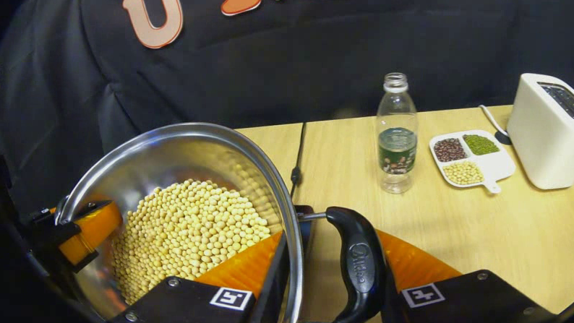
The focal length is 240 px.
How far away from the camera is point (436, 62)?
0.488 meters

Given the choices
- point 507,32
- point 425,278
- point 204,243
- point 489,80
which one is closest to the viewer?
point 425,278

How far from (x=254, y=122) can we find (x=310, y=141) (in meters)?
0.296

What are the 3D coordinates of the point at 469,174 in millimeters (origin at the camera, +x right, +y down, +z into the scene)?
(317, 39, 316)

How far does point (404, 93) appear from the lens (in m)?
0.263

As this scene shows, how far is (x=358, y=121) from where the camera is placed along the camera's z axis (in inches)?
23.42

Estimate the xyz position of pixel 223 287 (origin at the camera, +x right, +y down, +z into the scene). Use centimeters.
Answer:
(-2.8, 5.8, 7.9)

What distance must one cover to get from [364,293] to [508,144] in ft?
1.700

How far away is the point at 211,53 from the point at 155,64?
0.279 meters

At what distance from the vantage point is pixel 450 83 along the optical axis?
1.719ft

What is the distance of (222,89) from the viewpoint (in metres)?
0.732

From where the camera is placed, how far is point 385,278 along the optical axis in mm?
84

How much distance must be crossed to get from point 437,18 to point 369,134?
413mm

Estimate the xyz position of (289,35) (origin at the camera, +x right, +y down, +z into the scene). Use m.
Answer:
(-0.005, -0.385, 0.542)

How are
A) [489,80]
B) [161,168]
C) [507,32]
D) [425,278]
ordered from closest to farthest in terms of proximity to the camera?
[425,278], [161,168], [507,32], [489,80]

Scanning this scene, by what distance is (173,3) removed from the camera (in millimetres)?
518

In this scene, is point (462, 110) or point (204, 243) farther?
point (462, 110)

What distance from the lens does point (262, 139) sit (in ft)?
2.194

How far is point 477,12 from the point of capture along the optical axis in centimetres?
33.3

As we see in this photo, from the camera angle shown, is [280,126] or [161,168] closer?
[161,168]

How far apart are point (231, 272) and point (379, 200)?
0.345 metres

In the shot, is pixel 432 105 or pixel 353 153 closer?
pixel 353 153

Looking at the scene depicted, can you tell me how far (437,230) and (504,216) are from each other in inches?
5.01
